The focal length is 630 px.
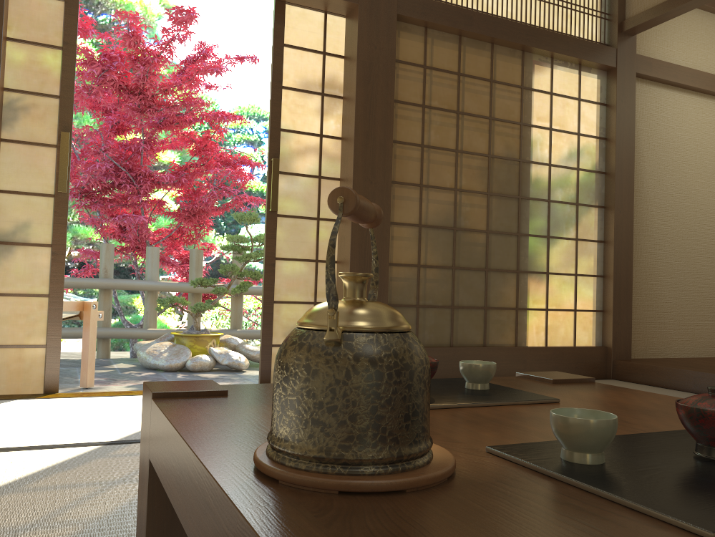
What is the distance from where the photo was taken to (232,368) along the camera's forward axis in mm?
4990

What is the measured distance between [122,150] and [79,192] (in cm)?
70

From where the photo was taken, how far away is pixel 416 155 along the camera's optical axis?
12.9 ft

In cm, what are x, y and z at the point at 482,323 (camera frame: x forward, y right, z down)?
(412, 81, 36)

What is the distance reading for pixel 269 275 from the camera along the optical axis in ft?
11.9

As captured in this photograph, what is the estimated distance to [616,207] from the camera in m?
4.51

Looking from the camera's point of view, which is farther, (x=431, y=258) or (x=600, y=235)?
(x=600, y=235)

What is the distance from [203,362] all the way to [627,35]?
3.97 metres

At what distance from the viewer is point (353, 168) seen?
3.66 m

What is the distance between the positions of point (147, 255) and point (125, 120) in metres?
1.54

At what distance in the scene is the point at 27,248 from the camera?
123 inches

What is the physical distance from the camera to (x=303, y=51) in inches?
148

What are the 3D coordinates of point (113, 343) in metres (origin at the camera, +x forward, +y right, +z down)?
(9.07, -3.48, 1.07)

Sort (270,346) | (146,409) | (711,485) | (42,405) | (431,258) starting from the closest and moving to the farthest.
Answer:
(711,485) → (146,409) → (42,405) → (270,346) → (431,258)

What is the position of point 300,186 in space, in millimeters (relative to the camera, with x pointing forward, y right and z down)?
(3733, -337, -482)

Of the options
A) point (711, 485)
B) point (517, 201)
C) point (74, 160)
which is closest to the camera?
point (711, 485)

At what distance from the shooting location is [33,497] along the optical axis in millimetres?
1570

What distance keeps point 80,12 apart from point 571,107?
4758mm

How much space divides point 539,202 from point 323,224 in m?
1.56

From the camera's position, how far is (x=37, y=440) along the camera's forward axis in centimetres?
214

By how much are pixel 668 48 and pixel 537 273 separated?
216 cm

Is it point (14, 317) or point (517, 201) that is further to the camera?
point (517, 201)

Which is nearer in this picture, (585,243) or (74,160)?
(585,243)
